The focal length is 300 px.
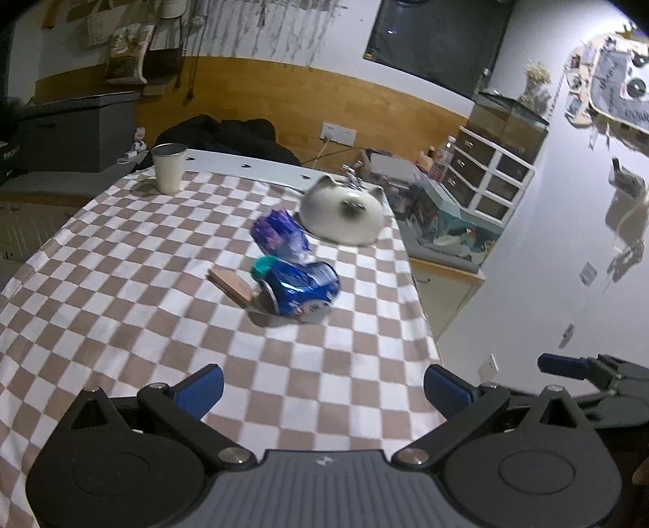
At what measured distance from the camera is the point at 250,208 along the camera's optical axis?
63.7cm

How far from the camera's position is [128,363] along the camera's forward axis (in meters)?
0.287

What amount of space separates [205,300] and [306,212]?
0.948ft

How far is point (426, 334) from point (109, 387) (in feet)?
1.431

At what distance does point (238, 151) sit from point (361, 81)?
2.309ft

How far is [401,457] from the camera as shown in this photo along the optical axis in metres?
0.055

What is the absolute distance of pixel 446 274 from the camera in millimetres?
1185

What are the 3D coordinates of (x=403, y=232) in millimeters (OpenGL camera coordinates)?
(329, 137, -1242)

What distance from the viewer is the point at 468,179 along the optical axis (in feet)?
3.466

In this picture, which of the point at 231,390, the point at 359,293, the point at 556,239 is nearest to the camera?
the point at 231,390

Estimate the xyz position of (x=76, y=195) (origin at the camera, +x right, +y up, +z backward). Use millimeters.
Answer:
(-1042, 324, -939)

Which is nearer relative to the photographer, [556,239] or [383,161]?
[556,239]

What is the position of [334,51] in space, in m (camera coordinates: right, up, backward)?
(0.049, 1.037, -1.209)

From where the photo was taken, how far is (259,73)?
1264 mm

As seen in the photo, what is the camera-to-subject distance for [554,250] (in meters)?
0.803

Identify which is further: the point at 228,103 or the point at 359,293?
the point at 228,103

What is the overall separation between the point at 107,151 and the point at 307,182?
3.624 feet

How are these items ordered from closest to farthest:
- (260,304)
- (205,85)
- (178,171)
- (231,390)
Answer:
(231,390), (260,304), (178,171), (205,85)

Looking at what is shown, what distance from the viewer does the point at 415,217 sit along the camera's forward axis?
1266 mm

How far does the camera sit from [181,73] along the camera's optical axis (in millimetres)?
1214

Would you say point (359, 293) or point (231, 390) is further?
point (359, 293)

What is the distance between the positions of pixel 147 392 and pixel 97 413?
0.067ft

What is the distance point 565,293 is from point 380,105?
3.840ft
